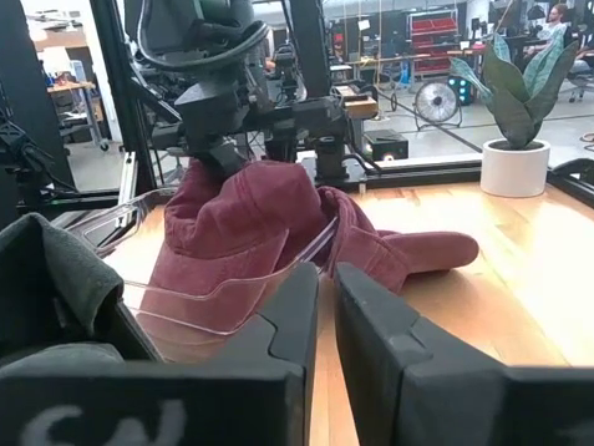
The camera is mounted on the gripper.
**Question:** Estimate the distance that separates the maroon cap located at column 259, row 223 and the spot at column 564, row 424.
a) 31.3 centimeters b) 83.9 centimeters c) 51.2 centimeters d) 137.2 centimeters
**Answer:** a

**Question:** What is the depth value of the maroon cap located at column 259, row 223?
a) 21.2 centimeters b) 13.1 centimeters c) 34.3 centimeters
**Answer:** c

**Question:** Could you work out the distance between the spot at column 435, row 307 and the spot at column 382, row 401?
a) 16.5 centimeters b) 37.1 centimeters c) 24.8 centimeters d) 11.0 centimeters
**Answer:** b

